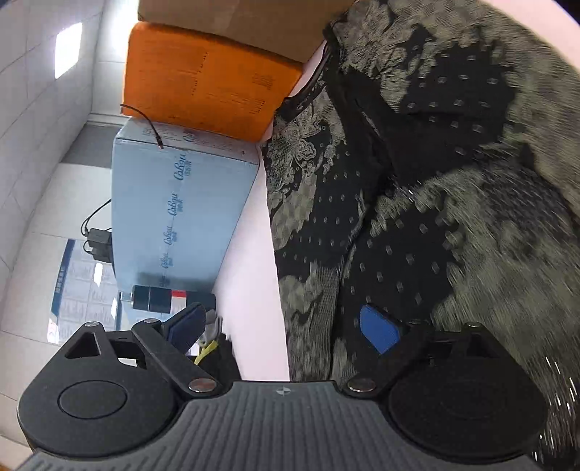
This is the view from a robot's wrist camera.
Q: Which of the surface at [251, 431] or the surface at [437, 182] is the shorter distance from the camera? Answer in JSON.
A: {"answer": "surface at [251, 431]"}
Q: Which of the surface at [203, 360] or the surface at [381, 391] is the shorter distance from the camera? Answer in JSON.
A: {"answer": "surface at [381, 391]"}
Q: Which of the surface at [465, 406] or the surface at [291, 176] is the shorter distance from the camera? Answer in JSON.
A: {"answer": "surface at [465, 406]"}
